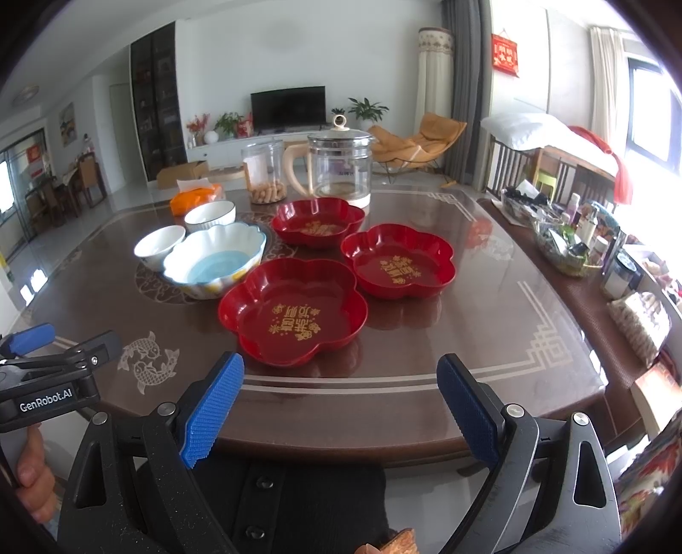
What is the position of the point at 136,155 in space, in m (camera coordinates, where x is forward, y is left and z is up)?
(2.988, 3.294, 2.070)

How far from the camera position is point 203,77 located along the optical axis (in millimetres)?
2138

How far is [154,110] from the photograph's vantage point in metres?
2.21

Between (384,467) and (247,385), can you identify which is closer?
(384,467)

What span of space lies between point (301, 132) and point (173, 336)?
2876 millimetres

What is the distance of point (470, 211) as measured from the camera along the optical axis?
0.61 meters

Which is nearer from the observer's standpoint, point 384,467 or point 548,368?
point 384,467

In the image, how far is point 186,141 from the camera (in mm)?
2522

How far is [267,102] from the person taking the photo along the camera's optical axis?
2398 mm

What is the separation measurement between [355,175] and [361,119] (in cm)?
248.0

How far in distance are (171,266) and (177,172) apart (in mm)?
2904

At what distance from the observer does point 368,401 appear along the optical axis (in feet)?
0.81

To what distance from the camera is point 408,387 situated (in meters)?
0.26

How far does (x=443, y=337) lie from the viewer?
0.30m

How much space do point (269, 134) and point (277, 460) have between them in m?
3.11

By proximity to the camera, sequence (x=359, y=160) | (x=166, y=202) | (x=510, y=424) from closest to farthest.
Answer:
1. (x=510, y=424)
2. (x=359, y=160)
3. (x=166, y=202)

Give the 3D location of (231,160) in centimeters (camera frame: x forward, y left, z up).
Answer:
(271.2, 126.2, 144.2)

